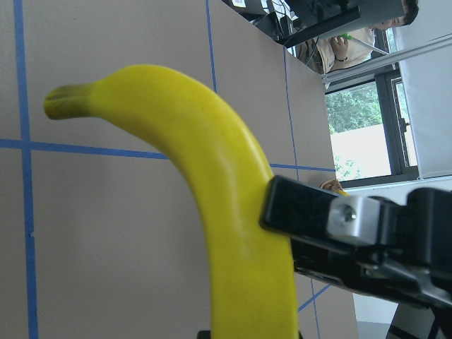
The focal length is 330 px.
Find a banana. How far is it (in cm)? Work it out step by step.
Location: (157, 104)
Edges: (112, 74), (297, 322)
Size in pixels = sqrt((297 - 112)**2 + (322 - 74)**2) = 309 px
Physical size ~ 14.8 cm
Distance from the camera = focal length * physical size / size in pixels = 330 * 14.8 / 309 = 15.8 cm
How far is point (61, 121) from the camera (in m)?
0.42
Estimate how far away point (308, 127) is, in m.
1.17
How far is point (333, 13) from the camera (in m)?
1.15
